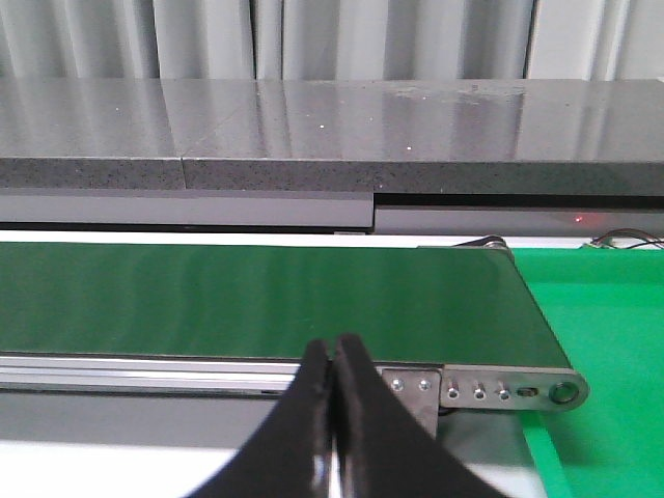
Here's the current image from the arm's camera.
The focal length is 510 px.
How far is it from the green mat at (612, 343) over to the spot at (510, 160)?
9 inches
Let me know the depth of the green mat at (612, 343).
16 inches
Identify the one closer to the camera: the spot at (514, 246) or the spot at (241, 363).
the spot at (241, 363)
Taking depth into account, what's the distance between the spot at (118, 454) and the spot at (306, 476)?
12 inches
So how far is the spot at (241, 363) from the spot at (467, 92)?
32 inches
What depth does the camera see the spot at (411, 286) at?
15 inches
